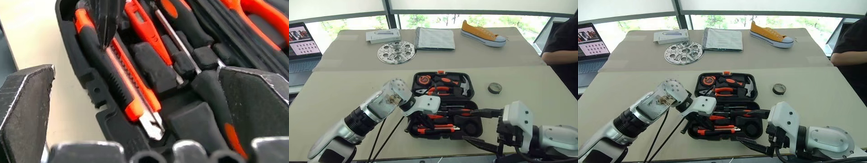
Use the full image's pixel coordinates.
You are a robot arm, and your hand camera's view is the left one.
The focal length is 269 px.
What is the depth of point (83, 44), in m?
0.238
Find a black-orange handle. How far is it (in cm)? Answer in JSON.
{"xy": [176, 20], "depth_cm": 26.1}
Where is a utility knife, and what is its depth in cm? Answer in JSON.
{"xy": [118, 74], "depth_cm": 21.9}
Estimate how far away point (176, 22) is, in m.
0.260
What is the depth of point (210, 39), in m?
0.246
